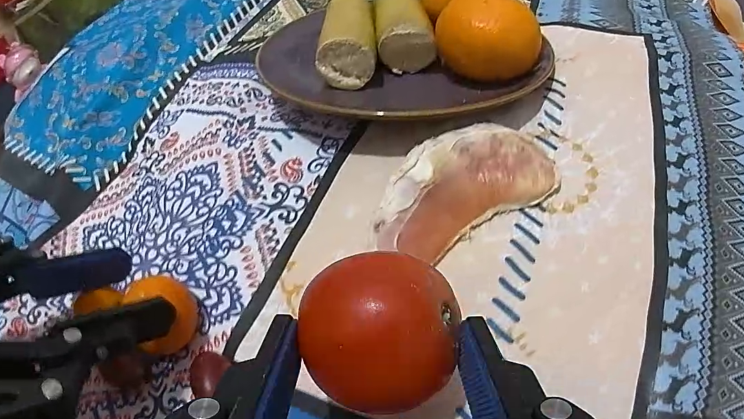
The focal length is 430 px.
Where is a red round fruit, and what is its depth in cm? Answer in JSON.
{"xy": [378, 323], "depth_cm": 10.0}
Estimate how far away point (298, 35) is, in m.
0.287
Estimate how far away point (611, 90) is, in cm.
22.3
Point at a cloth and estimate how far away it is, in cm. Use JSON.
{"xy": [646, 289], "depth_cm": 15.7}
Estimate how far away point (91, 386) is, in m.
0.163
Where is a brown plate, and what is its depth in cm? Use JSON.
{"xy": [286, 59], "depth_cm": 26.3}
